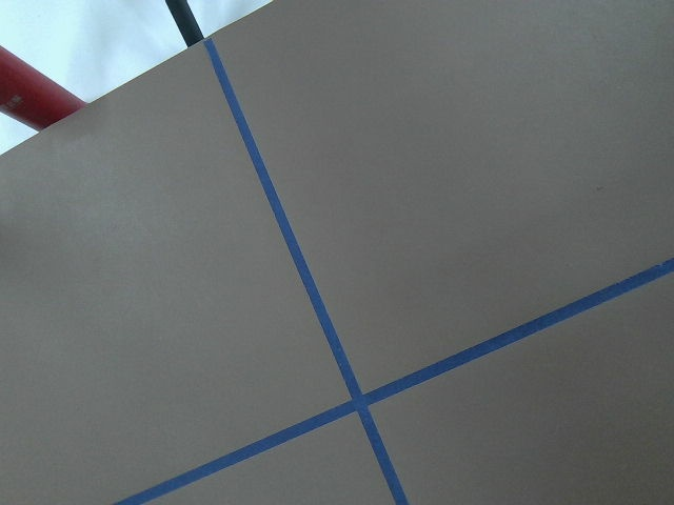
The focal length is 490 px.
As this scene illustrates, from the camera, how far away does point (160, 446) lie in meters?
0.45

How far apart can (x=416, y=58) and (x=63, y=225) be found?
15.60 inches

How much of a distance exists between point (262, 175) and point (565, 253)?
280mm

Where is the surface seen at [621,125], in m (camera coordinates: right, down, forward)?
(0.240, -0.109, 0.412)

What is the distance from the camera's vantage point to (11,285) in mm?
515

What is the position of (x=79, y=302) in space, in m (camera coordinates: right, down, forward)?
(-0.260, 0.048, 0.494)

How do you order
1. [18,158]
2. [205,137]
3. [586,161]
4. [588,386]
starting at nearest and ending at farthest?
[588,386]
[586,161]
[205,137]
[18,158]

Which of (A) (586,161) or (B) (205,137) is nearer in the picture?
(A) (586,161)

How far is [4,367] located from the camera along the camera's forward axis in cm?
49.9

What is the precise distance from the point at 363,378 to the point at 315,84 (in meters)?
0.28

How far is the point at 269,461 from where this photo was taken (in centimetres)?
42.8

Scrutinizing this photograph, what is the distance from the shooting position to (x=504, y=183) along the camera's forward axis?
0.42m

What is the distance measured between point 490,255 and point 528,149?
0.10 m

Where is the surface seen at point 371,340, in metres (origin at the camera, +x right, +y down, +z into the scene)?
(0.029, 0.074, 0.427)

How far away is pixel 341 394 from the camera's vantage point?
0.42 metres

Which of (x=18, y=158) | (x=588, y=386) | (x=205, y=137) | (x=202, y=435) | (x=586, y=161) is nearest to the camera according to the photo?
(x=588, y=386)

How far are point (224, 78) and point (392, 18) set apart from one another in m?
0.18

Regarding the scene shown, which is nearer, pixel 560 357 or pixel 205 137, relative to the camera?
pixel 560 357

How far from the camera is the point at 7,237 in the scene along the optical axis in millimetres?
526

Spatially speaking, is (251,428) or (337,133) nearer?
(251,428)

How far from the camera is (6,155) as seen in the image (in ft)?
1.79

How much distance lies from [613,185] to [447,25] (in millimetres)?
209

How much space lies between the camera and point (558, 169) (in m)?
0.42
